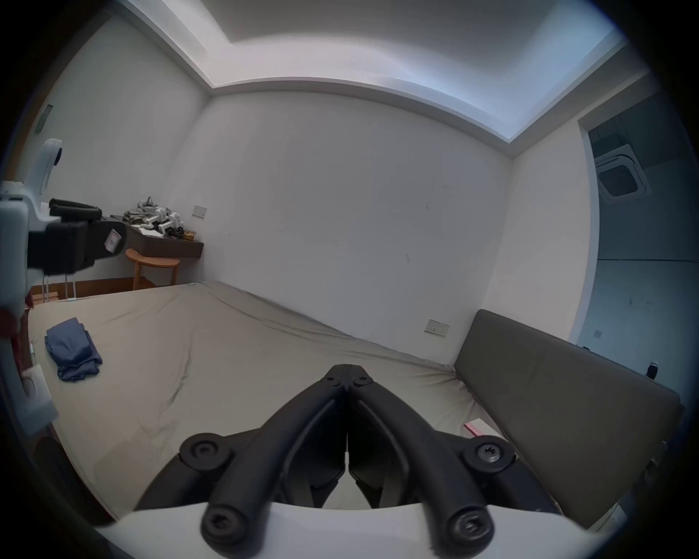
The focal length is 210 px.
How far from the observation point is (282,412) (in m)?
0.065

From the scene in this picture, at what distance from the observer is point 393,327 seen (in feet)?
4.643

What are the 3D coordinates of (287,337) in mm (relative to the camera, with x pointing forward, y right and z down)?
(1057, -337, 312)

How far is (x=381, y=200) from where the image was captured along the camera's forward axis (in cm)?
136.9

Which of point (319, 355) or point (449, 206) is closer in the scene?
point (319, 355)

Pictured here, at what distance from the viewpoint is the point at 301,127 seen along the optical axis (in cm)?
136.6

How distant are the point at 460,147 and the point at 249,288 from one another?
202.5cm

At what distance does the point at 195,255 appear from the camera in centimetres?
142.7

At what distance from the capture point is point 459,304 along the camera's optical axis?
1.369 meters

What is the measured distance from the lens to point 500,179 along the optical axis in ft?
4.185

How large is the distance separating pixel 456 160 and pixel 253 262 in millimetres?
1769

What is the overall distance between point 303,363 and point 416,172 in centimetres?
143.9

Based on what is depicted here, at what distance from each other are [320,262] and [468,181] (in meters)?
1.289

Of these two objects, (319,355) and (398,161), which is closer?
(319,355)

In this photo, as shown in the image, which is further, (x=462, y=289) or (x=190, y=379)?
(x=462, y=289)

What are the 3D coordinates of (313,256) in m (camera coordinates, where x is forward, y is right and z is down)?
(1.426, -0.255, -0.165)

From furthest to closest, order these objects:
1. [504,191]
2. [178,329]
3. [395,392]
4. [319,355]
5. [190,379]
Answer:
[504,191]
[319,355]
[395,392]
[178,329]
[190,379]

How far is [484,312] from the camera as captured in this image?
123.6cm

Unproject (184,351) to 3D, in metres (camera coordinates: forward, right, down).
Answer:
(0.569, -0.607, 0.264)

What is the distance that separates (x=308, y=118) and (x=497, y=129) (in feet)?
5.294

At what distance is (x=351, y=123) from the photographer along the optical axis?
1337 mm

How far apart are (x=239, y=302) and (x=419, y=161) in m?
1.630

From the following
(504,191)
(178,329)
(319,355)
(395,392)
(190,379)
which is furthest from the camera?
(504,191)
